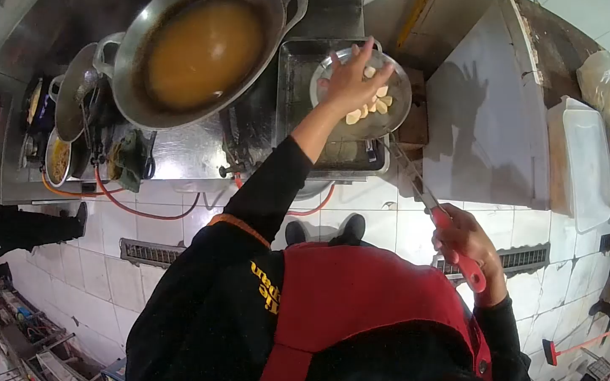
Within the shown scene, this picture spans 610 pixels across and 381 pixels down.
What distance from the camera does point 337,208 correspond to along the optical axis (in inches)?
52.01

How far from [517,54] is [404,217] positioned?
1.050m

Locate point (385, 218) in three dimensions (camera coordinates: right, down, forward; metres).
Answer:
(0.424, 0.147, 1.332)

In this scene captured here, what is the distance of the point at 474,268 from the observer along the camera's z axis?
1.007ft

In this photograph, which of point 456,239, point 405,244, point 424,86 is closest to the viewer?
point 456,239

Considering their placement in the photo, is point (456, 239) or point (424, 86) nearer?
point (456, 239)

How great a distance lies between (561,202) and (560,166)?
0.072 meters

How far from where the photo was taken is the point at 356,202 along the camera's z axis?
130.0 cm

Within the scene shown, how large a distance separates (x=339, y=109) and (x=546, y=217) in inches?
73.70

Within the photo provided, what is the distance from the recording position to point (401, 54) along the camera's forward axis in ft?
3.603

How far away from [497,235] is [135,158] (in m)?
1.866

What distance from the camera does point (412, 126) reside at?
1.086m

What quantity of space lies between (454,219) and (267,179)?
0.955ft

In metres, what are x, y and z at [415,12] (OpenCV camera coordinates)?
(0.385, -0.650, 0.714)

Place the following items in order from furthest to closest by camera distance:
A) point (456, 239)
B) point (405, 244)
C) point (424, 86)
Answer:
1. point (405, 244)
2. point (424, 86)
3. point (456, 239)

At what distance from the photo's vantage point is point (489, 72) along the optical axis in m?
0.531

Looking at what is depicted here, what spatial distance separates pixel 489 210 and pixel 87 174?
6.695ft

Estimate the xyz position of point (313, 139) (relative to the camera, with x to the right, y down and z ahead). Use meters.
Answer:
(0.012, -0.071, 0.356)

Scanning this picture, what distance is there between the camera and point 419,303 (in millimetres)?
181

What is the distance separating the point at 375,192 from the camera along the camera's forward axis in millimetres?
1296

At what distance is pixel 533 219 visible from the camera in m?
1.216

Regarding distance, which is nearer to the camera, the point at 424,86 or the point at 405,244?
the point at 424,86
